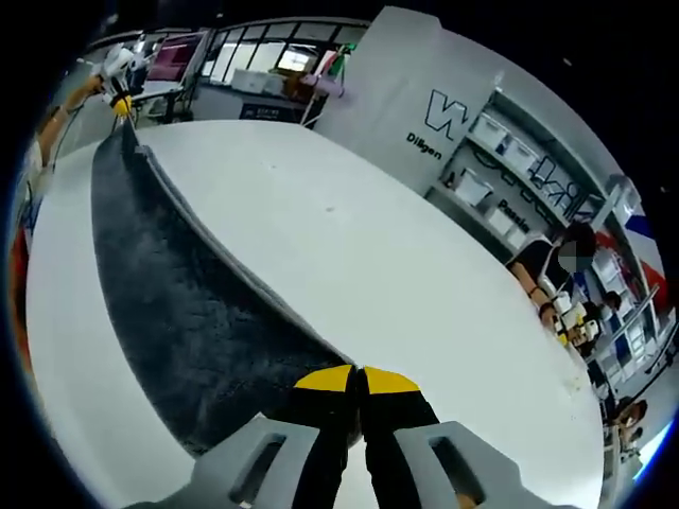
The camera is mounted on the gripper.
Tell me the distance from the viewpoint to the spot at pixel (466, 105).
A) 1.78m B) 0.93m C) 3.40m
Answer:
A
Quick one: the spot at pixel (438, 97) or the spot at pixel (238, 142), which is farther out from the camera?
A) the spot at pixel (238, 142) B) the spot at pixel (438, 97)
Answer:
B
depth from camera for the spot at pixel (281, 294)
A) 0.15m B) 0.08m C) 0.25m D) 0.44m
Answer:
C
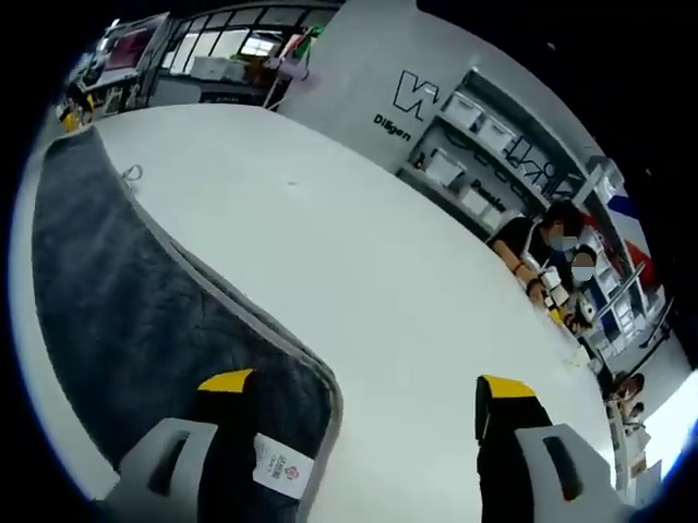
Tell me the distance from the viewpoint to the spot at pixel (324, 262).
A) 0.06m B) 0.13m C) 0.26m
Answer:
C
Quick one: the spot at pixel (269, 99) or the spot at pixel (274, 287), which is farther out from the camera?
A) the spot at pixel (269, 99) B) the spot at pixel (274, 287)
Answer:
A
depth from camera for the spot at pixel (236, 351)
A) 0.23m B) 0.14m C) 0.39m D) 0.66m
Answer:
B
